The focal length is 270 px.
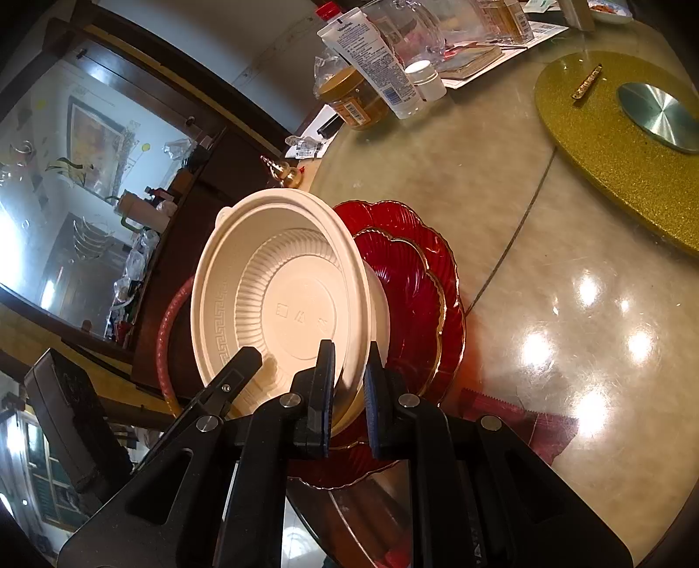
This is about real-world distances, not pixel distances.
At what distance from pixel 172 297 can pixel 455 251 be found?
3.304 ft

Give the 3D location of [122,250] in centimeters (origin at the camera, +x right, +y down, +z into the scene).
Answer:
(-97.1, -15.3, 85.9)

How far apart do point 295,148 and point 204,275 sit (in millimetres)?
407

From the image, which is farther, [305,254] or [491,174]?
[491,174]

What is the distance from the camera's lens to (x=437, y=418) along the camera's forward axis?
0.07 metres

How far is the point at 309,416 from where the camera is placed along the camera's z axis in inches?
3.04

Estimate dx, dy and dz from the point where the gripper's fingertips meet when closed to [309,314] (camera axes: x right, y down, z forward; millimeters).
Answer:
(-25, -18, 41)

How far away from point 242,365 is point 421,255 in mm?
130

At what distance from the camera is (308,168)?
0.45 metres

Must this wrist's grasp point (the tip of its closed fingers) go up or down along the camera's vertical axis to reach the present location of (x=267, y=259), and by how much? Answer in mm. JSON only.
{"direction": "up", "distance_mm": 55}

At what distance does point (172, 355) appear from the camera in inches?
31.72

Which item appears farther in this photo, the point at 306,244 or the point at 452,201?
the point at 452,201

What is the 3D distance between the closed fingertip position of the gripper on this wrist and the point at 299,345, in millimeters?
53

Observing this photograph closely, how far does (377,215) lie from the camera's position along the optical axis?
0.18m

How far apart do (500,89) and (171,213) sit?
3.802ft

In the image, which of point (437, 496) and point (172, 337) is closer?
point (437, 496)

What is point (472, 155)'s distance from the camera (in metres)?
0.24

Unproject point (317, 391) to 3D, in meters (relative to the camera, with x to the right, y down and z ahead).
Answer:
(-0.010, 0.036, 0.088)

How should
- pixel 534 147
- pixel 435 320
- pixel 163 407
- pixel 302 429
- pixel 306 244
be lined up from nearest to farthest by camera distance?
1. pixel 302 429
2. pixel 435 320
3. pixel 306 244
4. pixel 534 147
5. pixel 163 407

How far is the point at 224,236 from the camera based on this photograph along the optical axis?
6.56 inches

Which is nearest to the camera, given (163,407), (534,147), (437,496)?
(437,496)

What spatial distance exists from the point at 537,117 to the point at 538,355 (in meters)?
0.25

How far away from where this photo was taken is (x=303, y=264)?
6.82 inches

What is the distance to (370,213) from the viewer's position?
0.19 metres

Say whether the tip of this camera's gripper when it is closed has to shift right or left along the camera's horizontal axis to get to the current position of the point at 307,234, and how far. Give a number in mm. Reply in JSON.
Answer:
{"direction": "left", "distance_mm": 25}

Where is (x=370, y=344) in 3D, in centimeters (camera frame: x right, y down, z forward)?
(1.0, 2.4, 11.0)

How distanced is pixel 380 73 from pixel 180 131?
1415 mm
